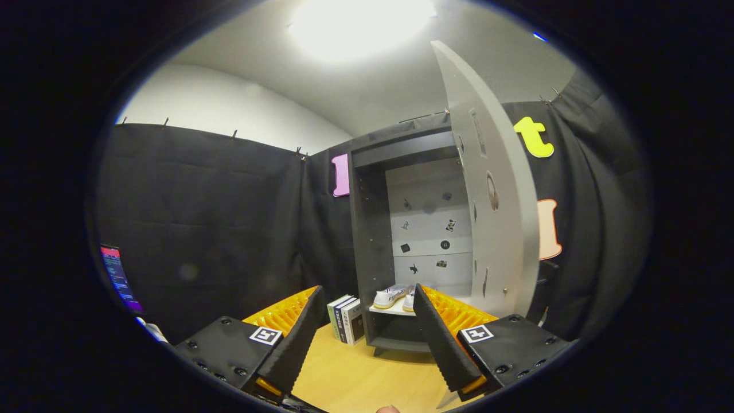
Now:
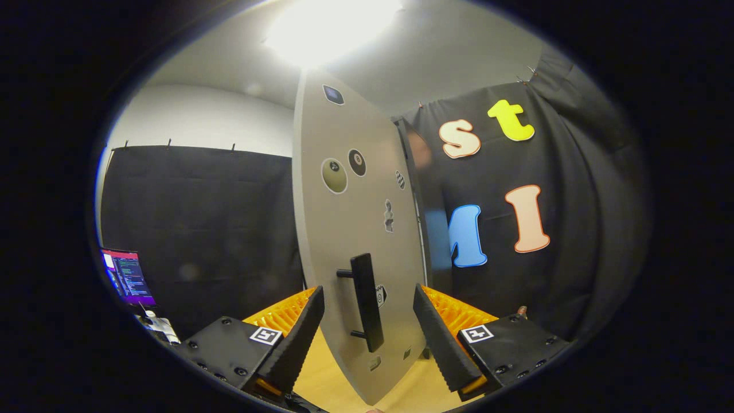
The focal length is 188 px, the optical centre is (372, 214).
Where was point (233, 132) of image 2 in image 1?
[233, 118]
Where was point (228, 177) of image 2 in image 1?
[226, 166]
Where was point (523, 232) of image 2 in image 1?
[540, 240]
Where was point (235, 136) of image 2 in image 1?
[236, 122]
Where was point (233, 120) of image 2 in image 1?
[237, 104]
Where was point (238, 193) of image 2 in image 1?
[236, 185]
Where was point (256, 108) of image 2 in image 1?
[262, 95]
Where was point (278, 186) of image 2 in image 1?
[281, 181]
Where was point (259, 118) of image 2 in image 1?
[264, 106]
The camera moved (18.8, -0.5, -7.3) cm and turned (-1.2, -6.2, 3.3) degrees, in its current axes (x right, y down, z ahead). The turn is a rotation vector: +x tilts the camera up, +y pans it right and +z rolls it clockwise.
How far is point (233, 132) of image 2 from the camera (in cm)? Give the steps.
Match in image 1: (233, 118)
Lens distortion: too large to triangulate
Depth by eye ≈ 102.7 cm
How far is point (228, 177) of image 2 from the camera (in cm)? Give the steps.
Match in image 1: (226, 166)
Lens distortion: too large to triangulate
Depth by eye ≈ 91.3 cm
